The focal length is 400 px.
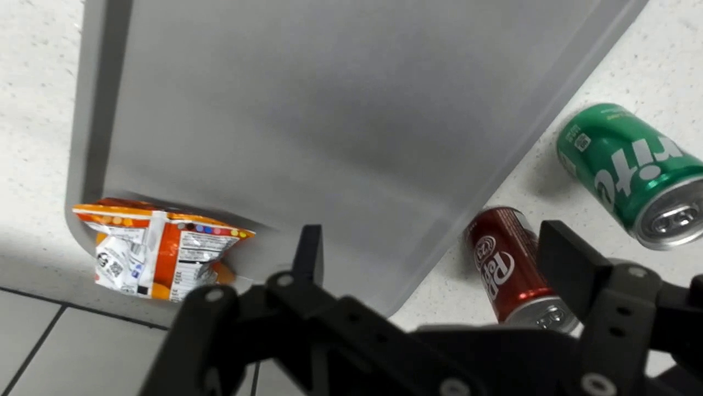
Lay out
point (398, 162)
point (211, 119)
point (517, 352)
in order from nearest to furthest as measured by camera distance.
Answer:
1. point (517, 352)
2. point (211, 119)
3. point (398, 162)

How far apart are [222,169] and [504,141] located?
0.223m

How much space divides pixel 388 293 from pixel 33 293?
34.8 cm

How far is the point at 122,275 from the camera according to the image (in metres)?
0.303

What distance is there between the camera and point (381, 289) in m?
0.406

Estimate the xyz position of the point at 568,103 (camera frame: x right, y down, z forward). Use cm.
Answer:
(16.1, -6.8, 30.2)

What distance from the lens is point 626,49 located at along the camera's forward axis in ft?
0.922

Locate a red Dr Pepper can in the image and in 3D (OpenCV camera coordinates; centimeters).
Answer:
(505,260), at (11.4, 5.2, 30.6)

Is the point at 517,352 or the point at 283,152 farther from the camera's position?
the point at 283,152

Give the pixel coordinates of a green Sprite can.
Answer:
(621, 165)

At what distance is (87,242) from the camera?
13.00 inches

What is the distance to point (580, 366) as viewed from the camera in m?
0.072

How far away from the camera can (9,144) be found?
301mm

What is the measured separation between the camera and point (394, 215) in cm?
35.3

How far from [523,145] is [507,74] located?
0.054 metres

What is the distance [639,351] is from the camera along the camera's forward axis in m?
0.076

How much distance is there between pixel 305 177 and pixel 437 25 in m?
0.150

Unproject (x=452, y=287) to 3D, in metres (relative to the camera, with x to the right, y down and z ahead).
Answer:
(0.101, 0.098, 0.418)

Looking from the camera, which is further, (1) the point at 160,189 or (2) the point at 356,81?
(1) the point at 160,189
